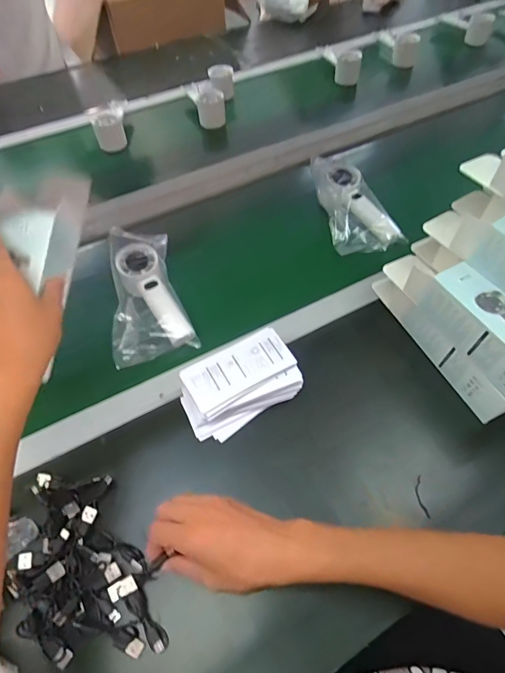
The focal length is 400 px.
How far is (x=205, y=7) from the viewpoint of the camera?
118.2cm

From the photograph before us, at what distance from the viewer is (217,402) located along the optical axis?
433 mm

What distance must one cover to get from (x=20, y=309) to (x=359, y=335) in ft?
1.500

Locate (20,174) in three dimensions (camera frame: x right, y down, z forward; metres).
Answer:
(-0.646, -0.450, 1.123)

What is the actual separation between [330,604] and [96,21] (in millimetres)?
1470

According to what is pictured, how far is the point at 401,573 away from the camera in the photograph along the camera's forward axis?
333mm

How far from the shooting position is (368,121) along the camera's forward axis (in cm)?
124.1

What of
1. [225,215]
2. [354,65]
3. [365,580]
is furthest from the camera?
[354,65]

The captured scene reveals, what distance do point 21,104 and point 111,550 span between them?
1400 mm

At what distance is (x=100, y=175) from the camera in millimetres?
1258

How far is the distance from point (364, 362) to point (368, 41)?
103.7 cm

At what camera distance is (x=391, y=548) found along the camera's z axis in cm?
34.0

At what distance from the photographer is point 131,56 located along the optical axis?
4.014 ft

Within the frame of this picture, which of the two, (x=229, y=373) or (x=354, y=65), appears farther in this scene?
(x=354, y=65)

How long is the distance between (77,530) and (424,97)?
1.277m

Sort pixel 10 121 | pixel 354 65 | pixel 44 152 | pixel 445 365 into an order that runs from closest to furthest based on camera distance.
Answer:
pixel 445 365, pixel 354 65, pixel 44 152, pixel 10 121

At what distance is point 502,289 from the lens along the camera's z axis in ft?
1.400

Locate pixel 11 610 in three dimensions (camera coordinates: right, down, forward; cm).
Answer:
(-22.1, 25.1, 36.9)

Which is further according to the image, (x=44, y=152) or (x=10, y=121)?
(x=10, y=121)

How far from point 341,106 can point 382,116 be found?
0.718 ft

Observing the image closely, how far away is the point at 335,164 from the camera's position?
68.1 centimetres

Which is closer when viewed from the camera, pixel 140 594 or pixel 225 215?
pixel 140 594

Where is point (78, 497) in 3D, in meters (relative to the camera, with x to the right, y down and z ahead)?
(-0.178, 0.165, 0.412)
